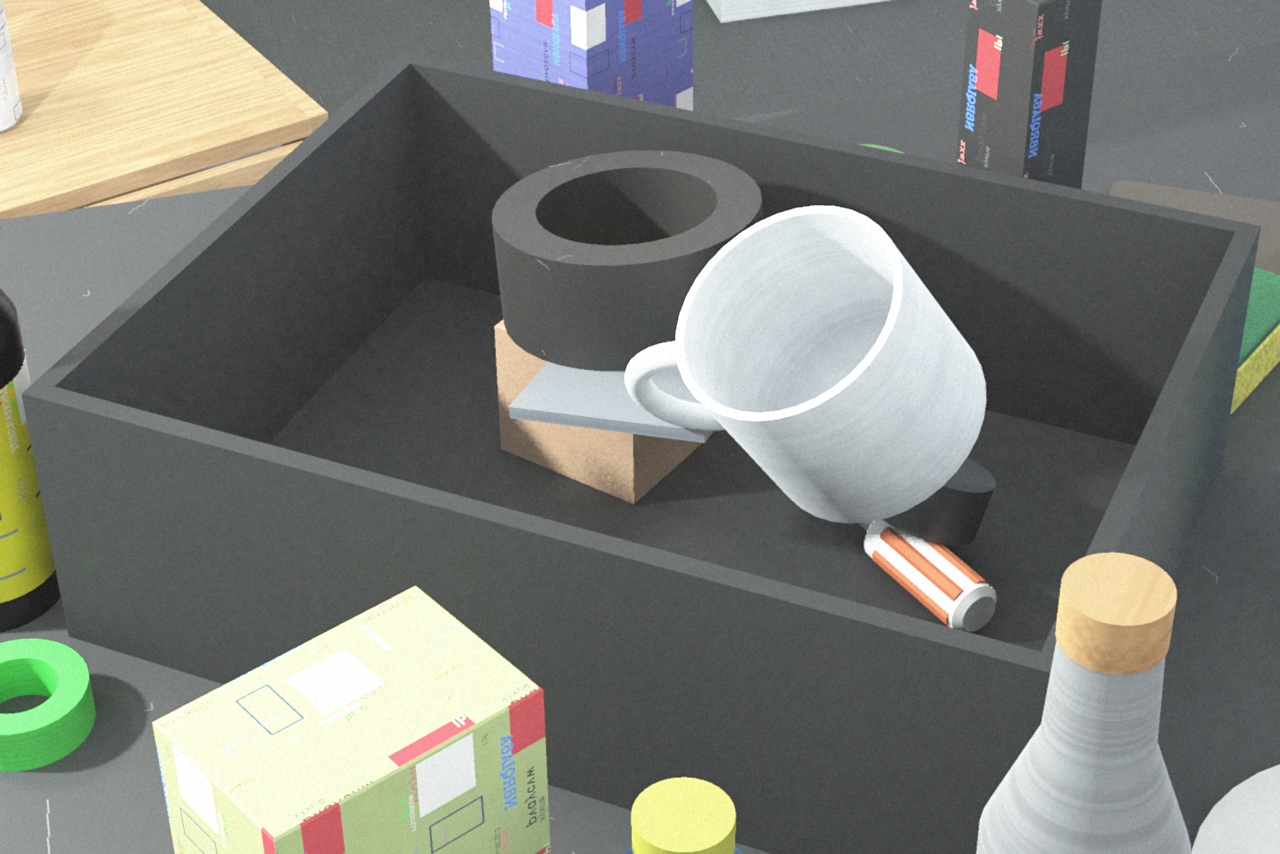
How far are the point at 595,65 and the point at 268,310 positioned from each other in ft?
0.68

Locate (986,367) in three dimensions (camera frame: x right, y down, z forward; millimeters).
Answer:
(154, -27, 1083)

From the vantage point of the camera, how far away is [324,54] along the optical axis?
3116 millimetres

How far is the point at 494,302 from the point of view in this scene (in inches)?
46.15

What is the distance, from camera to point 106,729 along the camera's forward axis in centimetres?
93.6

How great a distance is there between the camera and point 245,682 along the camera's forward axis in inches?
28.26

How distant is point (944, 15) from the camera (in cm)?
318.9

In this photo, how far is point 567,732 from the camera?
2.916 ft

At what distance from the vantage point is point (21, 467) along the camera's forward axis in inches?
37.46

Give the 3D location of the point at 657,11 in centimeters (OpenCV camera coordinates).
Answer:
(0.8, -19.9, 116.1)

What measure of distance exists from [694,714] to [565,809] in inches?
2.95

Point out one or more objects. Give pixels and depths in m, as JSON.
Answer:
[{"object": "mug", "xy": [806, 340], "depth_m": 0.942}]

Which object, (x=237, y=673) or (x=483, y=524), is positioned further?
(x=237, y=673)

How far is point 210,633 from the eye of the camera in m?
0.94

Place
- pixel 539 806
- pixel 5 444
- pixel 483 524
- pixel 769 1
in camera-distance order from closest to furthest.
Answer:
pixel 539 806, pixel 483 524, pixel 5 444, pixel 769 1

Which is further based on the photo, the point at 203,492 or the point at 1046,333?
the point at 1046,333

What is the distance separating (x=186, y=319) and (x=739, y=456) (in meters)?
0.25

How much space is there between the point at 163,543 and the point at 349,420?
184mm
